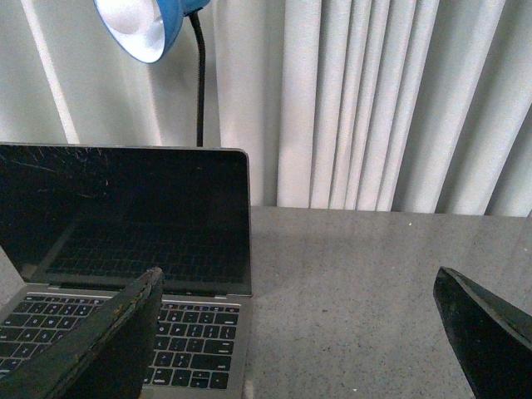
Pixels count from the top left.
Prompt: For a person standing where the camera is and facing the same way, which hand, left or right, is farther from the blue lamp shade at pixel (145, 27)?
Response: right

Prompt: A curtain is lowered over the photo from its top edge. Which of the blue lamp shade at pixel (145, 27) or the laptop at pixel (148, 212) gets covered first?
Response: the blue lamp shade

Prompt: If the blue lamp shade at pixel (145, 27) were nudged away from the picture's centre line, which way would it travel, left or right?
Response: left

